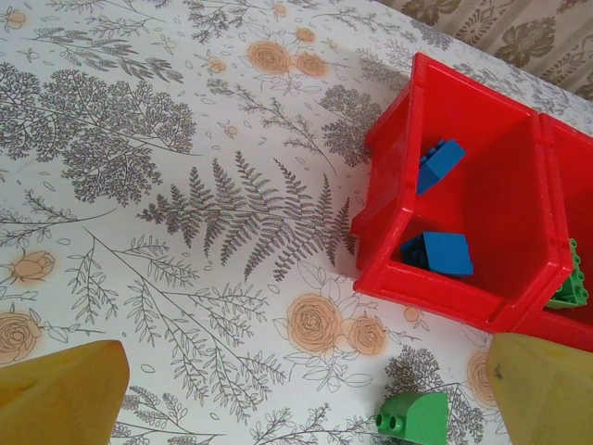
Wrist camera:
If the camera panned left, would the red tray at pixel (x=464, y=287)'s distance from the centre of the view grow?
yes
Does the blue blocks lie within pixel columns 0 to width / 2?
no
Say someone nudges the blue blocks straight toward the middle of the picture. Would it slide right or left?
left
